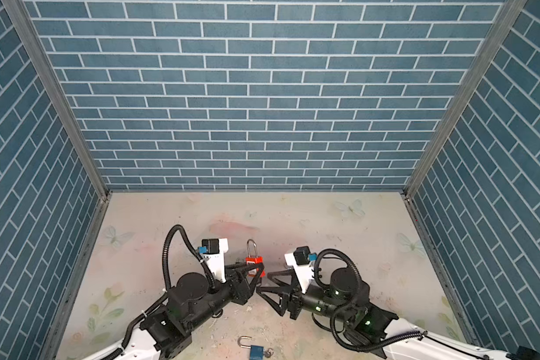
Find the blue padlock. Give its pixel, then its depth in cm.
(256, 353), 84.2 cm
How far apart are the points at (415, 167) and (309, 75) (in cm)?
57.2
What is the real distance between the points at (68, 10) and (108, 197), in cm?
62.1
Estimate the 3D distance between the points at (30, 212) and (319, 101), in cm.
87.6
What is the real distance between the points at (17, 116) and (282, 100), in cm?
71.3
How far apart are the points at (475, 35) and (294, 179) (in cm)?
65.8
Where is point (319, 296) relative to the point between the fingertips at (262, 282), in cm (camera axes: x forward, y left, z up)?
-7.1, -11.5, -1.6
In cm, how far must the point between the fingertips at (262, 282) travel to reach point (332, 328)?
18.4
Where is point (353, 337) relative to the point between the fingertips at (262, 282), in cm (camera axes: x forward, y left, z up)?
-13.4, -16.5, -7.9
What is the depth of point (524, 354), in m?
0.454
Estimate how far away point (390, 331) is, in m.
0.577
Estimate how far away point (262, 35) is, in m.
0.841
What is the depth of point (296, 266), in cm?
66.8
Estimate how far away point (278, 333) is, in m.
0.894
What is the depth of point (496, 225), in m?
0.842
